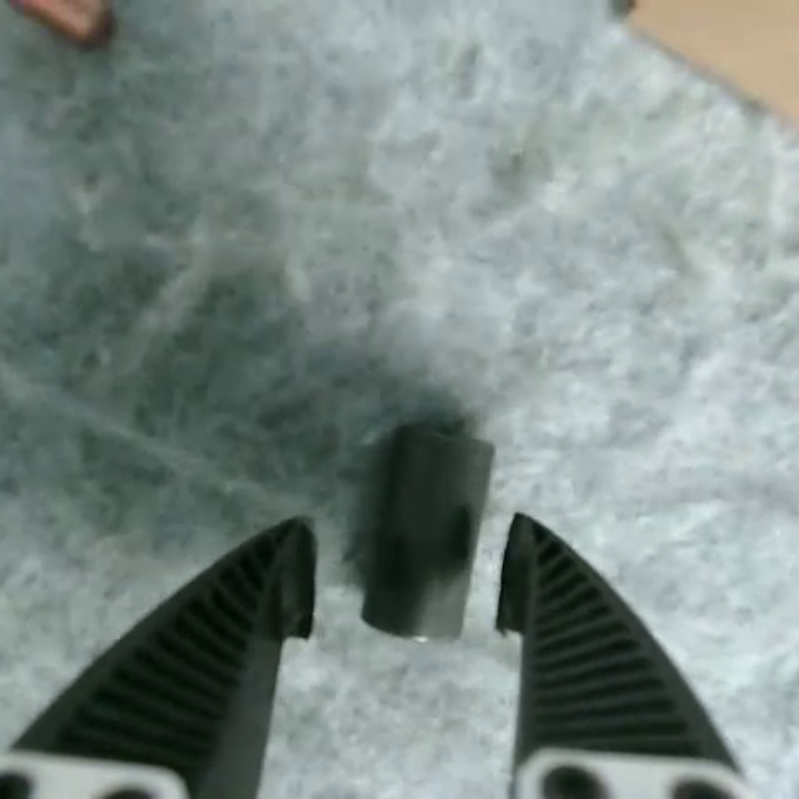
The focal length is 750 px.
the black sleeve tip-to-tip length: 0.034 meters
width (the black sleeve): 0.018 meters
